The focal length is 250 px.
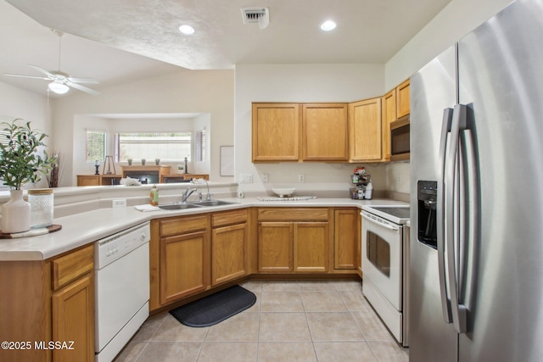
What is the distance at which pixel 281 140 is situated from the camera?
3.07m

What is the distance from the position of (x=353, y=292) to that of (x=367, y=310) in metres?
0.33

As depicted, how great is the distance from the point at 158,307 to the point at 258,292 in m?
0.96

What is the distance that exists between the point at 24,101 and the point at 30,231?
6481 millimetres

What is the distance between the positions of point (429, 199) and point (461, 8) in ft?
6.06

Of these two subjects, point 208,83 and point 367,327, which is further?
point 208,83

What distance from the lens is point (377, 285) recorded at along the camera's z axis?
213cm

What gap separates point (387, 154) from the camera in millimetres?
2689

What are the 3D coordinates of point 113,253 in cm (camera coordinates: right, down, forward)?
(-96, 44, 150)

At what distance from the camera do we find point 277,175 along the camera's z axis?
3.35 m

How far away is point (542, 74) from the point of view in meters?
0.66

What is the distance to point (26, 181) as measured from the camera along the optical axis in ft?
4.34

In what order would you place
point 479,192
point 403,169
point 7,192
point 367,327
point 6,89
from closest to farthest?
point 479,192 < point 7,192 < point 367,327 < point 403,169 < point 6,89

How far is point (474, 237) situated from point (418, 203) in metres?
0.41

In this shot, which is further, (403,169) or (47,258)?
(403,169)

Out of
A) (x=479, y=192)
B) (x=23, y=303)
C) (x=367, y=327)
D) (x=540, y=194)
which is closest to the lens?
(x=540, y=194)

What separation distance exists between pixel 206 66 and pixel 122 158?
193 inches

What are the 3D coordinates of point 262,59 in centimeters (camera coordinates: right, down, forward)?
(-12, -157, 320)

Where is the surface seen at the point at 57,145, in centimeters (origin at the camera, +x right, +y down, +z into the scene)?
(-555, -92, 639)

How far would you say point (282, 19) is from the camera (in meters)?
2.38

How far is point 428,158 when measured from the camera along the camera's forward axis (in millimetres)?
1131

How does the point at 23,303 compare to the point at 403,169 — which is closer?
the point at 23,303

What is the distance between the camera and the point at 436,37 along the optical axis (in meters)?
2.27
